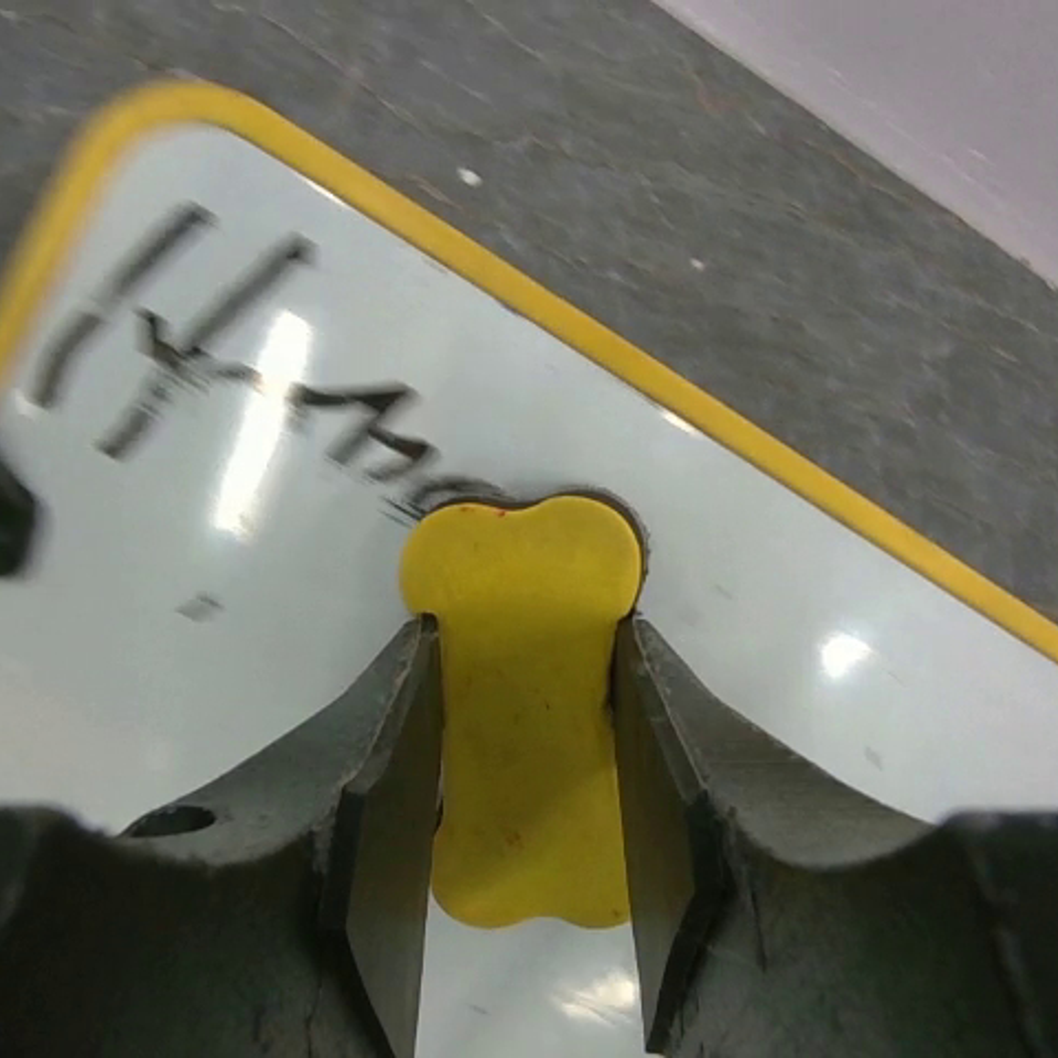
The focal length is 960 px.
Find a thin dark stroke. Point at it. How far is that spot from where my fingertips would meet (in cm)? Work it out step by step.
Where the fingertips would meet: at (529, 639), depth ≈ 15.0 cm
Thin dark stroke: at (190, 219), depth ≈ 14.2 cm
Forward = object depth - fingertip depth = 14.2 - 15.0 = -0.8 cm
Right of the fingertips ≈ -5.1 cm
Down from the fingertips ≈ -6.4 cm
Distance = √(forward² + right² + down²) = √((-0.8)² + (-5.1)² + (-6.4)²) = 8.2 cm
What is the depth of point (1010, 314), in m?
0.46
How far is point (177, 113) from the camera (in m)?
0.14
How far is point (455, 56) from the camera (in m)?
0.37
